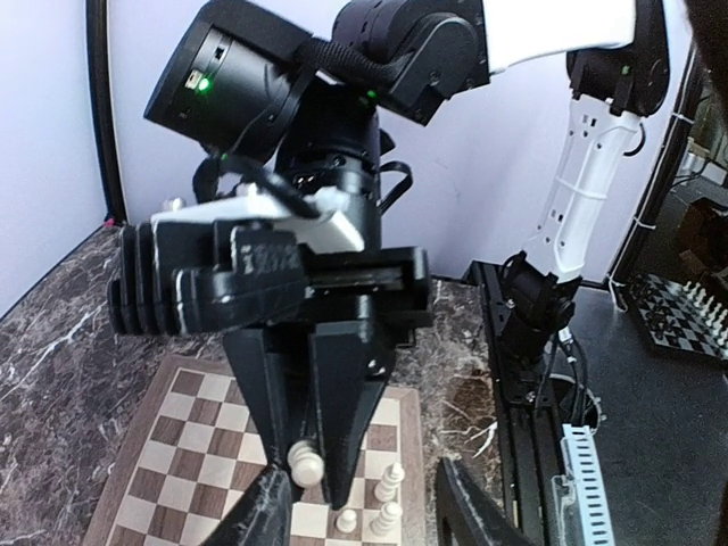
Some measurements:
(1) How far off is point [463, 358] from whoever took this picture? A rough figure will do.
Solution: approximately 49 cm
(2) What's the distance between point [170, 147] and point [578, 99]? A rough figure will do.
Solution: approximately 66 cm
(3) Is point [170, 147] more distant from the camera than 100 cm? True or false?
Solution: false
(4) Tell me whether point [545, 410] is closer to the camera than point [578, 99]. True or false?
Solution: false
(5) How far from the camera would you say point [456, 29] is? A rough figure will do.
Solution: approximately 15 cm
